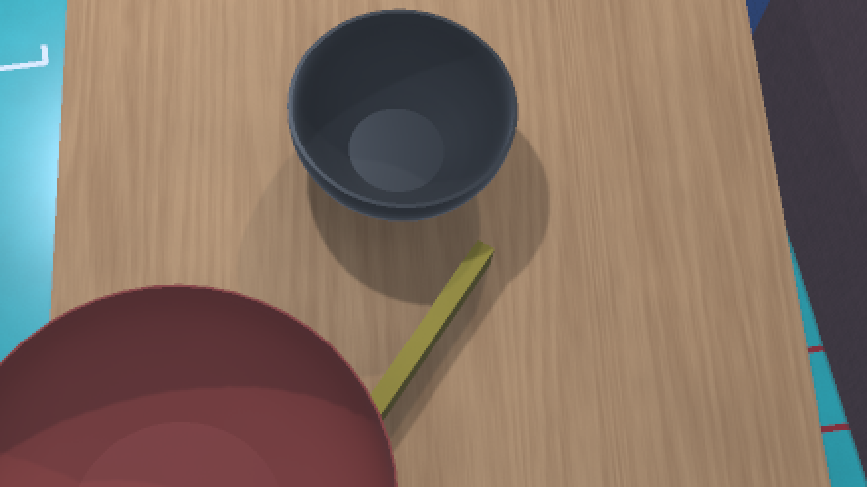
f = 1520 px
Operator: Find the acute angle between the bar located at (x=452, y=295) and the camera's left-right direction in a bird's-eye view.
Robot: Around 58°.
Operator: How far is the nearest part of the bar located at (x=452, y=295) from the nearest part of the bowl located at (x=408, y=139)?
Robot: Around 1.6 cm.
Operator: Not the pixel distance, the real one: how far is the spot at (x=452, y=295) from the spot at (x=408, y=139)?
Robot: Around 8.4 cm.
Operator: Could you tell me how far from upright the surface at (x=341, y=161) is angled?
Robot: Around 59°.
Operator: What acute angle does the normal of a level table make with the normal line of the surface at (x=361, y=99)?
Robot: Around 33°.
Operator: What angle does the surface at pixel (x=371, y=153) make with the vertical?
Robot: Around 90°.
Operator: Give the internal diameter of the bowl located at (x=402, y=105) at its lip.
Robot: Around 9.3 cm.
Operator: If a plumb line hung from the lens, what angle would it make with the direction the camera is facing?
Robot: Around 26°.
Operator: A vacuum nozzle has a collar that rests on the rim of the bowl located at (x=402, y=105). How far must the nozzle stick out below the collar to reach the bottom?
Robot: Around 3.8 cm.
